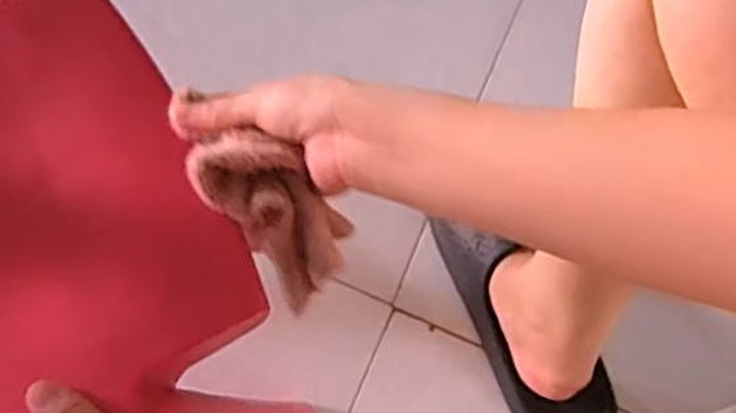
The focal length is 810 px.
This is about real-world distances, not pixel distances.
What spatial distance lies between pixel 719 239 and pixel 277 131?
0.235 metres

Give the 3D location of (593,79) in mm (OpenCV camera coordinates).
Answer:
(127, -72, 463)

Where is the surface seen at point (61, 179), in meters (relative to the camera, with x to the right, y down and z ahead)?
(-0.186, -0.016, 0.478)

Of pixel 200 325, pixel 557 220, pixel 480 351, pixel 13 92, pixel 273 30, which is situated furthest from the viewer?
pixel 273 30

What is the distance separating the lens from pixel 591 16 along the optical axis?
1.465 ft

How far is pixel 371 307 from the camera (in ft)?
2.459

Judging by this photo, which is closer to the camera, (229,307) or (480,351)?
(229,307)

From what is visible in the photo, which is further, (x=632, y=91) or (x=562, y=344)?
(x=562, y=344)

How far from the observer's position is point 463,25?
0.887 m

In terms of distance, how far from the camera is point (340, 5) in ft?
2.878

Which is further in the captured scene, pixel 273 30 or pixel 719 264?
pixel 273 30

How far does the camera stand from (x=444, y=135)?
41.5 centimetres

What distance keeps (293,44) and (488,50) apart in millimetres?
213

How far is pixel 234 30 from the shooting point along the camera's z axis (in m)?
0.849

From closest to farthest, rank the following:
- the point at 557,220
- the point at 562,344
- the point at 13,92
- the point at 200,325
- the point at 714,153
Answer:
the point at 714,153 → the point at 557,220 → the point at 200,325 → the point at 13,92 → the point at 562,344

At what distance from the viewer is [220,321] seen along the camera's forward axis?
1.455 feet

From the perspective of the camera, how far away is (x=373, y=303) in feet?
2.464

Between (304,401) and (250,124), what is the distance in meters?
0.323

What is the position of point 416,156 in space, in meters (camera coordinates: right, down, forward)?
(0.025, -0.026, 0.419)

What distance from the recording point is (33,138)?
19.05 inches

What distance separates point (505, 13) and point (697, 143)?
567 millimetres

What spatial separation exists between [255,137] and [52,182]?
0.128 metres

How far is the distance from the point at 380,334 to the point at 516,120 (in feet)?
1.233
